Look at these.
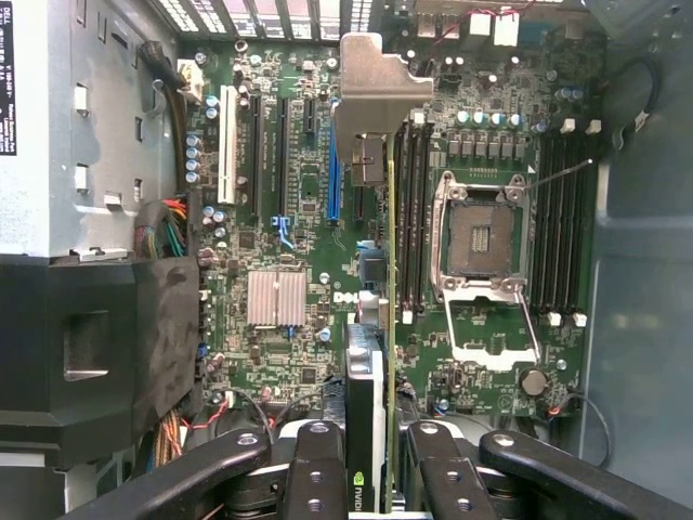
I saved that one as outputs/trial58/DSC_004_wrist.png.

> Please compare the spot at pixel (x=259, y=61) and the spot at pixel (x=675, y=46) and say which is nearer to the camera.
the spot at pixel (x=675, y=46)
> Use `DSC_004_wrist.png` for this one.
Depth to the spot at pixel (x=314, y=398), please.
0.343 m
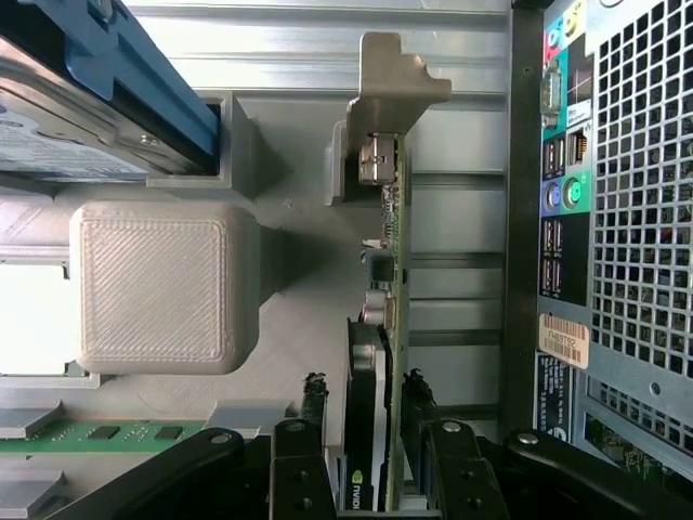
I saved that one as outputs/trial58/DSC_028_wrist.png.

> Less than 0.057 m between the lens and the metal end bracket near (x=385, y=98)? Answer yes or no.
no
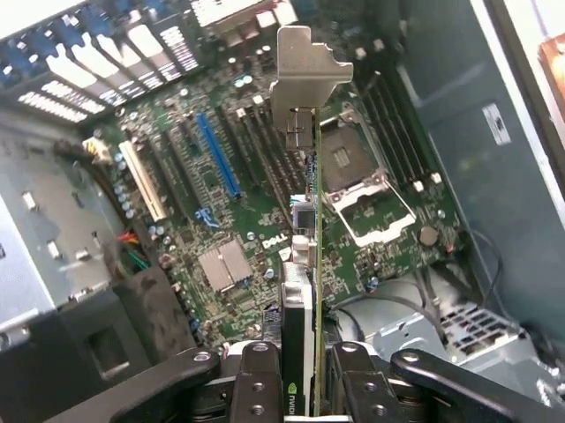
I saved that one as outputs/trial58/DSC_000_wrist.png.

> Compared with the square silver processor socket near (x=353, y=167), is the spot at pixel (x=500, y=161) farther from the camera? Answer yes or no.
no
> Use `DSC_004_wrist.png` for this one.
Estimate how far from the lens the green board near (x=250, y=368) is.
0.338 m
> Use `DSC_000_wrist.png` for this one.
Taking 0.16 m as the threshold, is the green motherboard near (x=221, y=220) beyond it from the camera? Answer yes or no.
yes
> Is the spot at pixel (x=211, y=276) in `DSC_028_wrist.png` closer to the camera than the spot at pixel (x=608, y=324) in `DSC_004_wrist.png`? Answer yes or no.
yes
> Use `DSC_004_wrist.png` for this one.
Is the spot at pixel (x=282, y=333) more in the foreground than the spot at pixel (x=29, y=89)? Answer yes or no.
no
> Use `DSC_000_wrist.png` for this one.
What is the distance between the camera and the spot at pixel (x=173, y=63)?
0.320 m
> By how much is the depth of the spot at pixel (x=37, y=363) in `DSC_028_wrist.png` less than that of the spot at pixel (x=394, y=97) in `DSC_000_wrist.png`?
0.173 m
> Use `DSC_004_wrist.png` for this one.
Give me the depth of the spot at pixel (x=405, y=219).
0.330 m
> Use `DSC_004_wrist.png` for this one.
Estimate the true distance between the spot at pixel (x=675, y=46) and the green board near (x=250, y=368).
0.363 m
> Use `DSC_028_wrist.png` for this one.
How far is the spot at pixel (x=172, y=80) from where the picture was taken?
0.118 m
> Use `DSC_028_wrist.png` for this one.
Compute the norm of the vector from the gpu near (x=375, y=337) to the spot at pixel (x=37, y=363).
0.157 m
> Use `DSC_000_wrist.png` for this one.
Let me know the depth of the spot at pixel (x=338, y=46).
0.360 m
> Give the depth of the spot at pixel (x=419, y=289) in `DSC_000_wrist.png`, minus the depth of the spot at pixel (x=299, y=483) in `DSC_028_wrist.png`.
0.307 m
